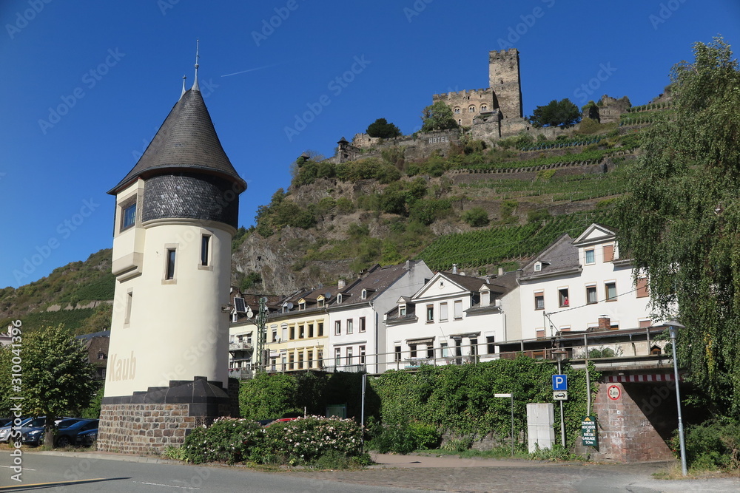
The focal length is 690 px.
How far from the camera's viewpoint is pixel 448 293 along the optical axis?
148ft

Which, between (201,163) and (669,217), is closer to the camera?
(669,217)

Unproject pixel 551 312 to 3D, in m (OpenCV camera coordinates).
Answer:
(10.69, 3.87, 40.41)

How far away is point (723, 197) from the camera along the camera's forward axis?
1742 centimetres

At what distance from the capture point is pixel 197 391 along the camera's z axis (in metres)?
24.5

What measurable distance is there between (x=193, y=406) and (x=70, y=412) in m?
8.68

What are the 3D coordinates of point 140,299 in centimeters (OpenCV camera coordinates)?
(-872, 202, 2606)

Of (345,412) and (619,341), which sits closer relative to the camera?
(619,341)

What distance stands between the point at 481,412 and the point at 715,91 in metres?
15.7

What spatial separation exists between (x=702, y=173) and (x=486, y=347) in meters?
25.3

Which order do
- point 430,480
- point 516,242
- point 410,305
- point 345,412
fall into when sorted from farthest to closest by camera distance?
point 516,242, point 410,305, point 345,412, point 430,480

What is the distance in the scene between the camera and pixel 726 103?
17.9 metres

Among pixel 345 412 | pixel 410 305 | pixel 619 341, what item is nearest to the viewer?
pixel 619 341

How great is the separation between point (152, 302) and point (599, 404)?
54.9 feet

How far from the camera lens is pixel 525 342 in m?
33.3

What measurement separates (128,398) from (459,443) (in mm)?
13443

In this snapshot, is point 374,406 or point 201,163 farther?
point 374,406

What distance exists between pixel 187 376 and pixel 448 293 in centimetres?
2350

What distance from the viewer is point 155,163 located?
87.0ft

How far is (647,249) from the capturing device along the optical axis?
19.8 metres

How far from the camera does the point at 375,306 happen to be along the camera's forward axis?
49.6 m

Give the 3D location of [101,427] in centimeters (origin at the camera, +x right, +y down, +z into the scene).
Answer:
(-1041, 702, 2659)

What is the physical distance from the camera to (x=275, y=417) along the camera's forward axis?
35.8 m
